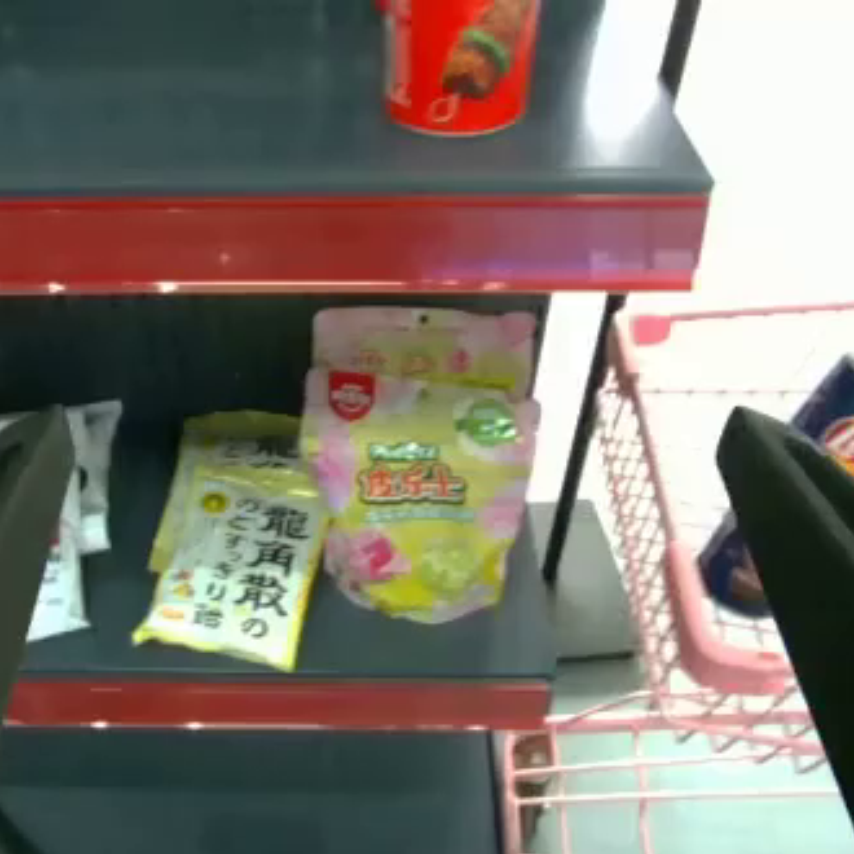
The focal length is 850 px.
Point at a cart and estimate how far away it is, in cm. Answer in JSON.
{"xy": [694, 811], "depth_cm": 107.7}
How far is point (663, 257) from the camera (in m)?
0.365
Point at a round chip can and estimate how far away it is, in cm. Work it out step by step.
Location: (459, 40)
Edge pixels: (386, 67), (529, 67)
Size in pixels = 529 - 386 = 143 px
True size ~ 6.2 cm
Depth = focal length * true size / size in pixels = 850 * 6.2 / 143 = 36.9 cm
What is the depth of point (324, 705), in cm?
67.3
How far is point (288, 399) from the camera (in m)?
0.834
